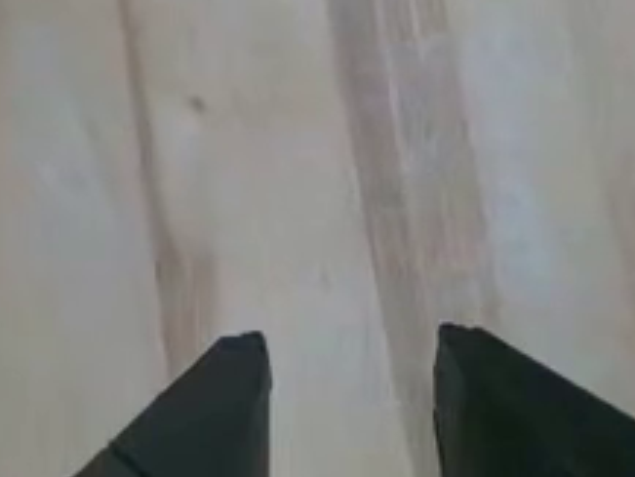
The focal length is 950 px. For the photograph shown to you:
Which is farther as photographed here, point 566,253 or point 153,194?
point 153,194

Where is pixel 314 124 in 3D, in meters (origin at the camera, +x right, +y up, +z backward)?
(-0.001, 0.024, -0.200)

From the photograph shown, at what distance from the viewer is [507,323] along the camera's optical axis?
186mm

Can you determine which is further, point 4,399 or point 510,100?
point 4,399

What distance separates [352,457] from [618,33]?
0.321 feet

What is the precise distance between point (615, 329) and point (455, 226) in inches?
1.39

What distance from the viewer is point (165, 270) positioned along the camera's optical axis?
20.5cm

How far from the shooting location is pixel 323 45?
20.1 cm

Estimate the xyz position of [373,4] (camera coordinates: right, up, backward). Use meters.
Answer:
(0.011, 0.050, -0.199)

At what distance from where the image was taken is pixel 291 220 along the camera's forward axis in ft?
0.653

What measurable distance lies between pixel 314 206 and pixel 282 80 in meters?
0.028

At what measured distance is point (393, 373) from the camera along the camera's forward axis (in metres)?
0.190

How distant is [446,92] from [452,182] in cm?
1.9

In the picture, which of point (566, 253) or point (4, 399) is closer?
point (566, 253)

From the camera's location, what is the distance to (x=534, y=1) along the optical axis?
190mm

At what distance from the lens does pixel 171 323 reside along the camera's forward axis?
20.4cm

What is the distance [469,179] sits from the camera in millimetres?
190

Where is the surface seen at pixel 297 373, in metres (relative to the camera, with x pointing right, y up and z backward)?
(-0.005, -0.027, -0.195)

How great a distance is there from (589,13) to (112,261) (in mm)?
113

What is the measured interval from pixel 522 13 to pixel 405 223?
0.048 m

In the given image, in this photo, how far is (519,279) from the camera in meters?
0.186
